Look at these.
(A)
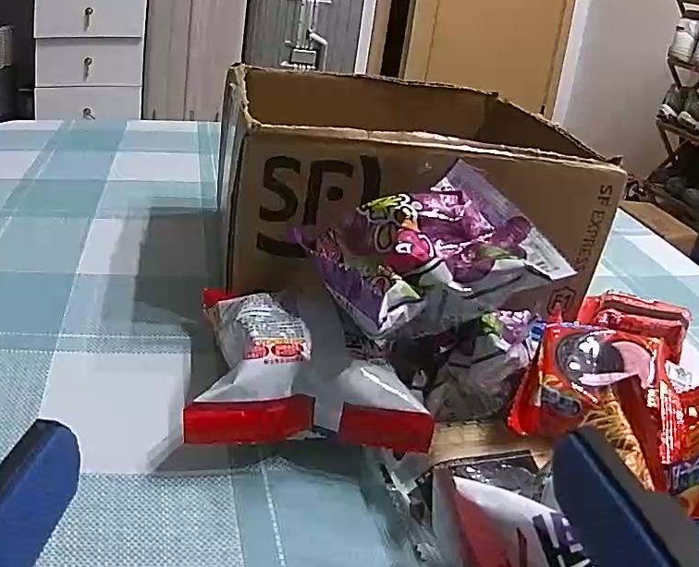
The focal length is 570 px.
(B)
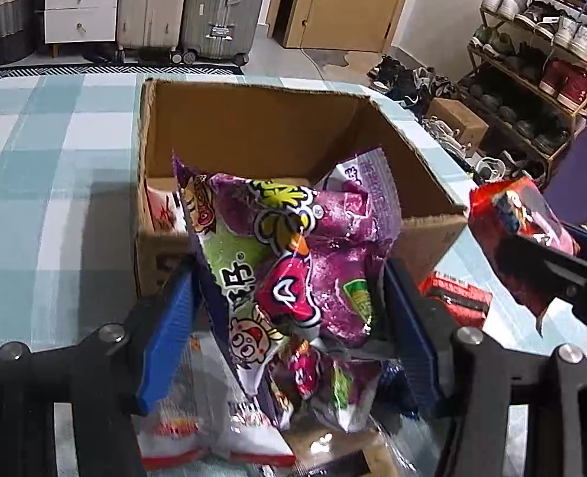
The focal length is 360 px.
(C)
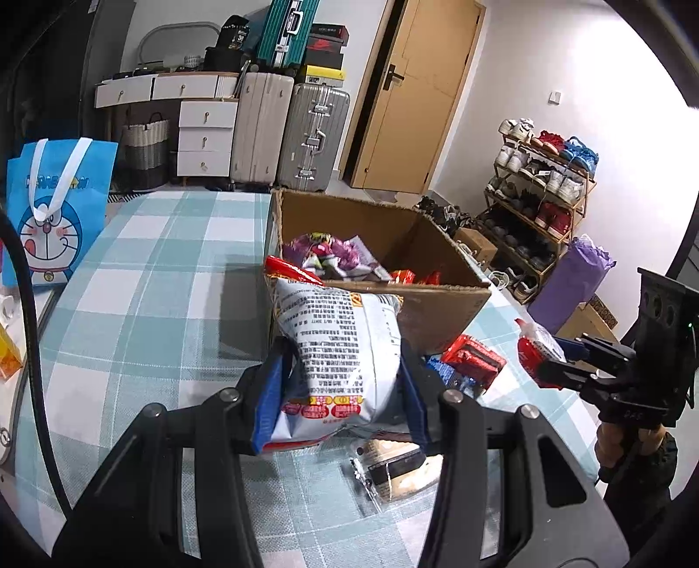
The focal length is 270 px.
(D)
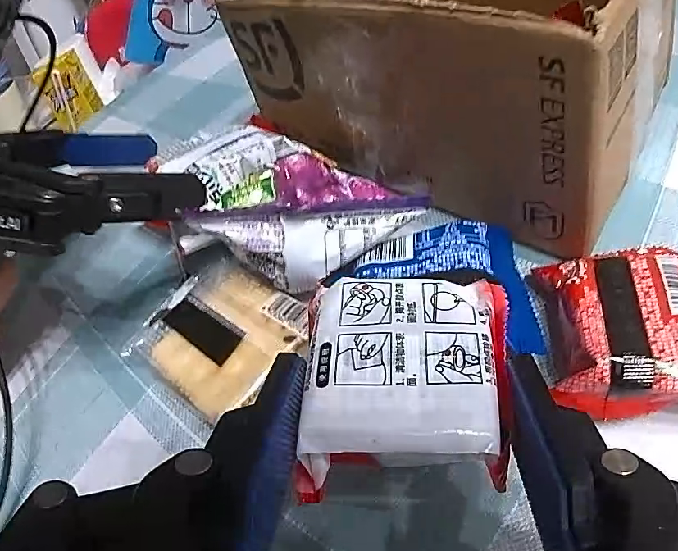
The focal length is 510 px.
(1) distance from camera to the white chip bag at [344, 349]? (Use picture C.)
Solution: 9.4 cm
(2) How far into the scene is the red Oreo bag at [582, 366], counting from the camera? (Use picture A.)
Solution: 27.5 cm
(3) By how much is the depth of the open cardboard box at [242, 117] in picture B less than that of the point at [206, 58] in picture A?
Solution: 165.6 cm
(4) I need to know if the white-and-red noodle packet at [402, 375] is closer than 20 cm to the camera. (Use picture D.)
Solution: yep
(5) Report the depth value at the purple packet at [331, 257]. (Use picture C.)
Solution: 25.6 cm
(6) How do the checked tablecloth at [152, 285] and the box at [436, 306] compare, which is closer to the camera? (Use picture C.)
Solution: the box
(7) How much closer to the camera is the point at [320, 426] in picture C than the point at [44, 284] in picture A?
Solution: 28.0 cm
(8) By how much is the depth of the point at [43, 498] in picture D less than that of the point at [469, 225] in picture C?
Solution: 218.0 cm
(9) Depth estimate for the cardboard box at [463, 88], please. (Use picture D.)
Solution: 18.4 cm
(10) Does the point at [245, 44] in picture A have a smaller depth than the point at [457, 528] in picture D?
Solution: nope
